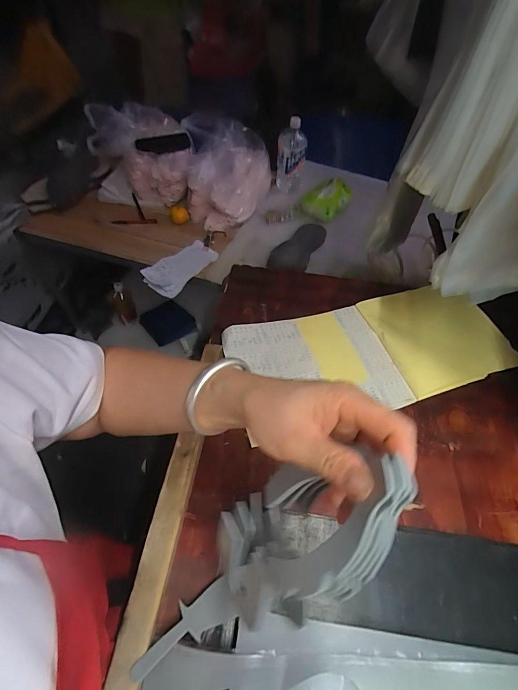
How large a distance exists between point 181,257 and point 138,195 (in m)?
0.28

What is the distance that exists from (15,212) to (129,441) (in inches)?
37.75

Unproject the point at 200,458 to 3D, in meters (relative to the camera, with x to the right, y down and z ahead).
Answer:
(-0.077, 0.149, 0.473)

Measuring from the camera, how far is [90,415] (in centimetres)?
32.6

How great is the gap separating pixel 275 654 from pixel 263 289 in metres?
0.52

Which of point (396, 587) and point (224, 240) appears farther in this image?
point (224, 240)

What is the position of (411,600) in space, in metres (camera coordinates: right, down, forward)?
(0.168, 0.282, 0.396)

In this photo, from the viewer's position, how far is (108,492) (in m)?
1.28

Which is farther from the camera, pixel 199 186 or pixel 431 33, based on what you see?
pixel 199 186

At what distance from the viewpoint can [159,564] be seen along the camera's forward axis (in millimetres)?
391

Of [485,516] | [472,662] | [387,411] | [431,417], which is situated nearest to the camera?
[387,411]

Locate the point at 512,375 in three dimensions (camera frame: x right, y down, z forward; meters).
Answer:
(0.404, 0.049, 0.574)

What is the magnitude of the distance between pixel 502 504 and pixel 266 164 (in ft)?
3.34

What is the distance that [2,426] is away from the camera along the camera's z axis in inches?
8.84

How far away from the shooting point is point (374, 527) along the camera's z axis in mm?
180

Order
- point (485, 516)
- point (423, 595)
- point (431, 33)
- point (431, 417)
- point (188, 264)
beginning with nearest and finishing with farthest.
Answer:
point (423, 595) → point (485, 516) → point (431, 417) → point (431, 33) → point (188, 264)

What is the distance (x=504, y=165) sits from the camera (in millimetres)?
364

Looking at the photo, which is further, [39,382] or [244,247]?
[244,247]

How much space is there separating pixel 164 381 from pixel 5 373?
4.73 inches

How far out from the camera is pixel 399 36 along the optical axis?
0.58m

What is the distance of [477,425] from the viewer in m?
0.52

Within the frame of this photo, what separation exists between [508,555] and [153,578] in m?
0.40

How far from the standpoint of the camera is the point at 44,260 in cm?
127.4
